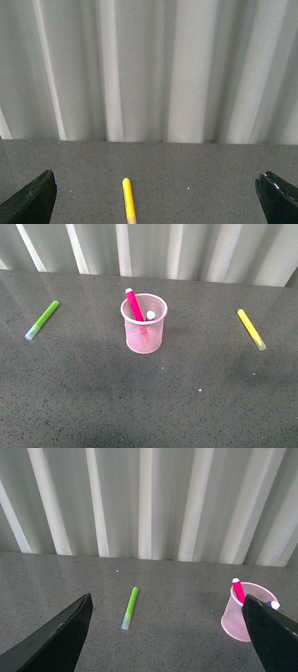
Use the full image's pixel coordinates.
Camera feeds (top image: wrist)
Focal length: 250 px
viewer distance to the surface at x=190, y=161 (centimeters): 58.2
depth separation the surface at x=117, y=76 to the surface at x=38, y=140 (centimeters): 9.4
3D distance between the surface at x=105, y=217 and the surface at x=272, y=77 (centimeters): 47.0
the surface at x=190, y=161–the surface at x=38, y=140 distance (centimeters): 40.1
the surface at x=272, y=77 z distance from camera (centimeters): 57.7
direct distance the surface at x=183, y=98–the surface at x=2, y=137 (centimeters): 49.8
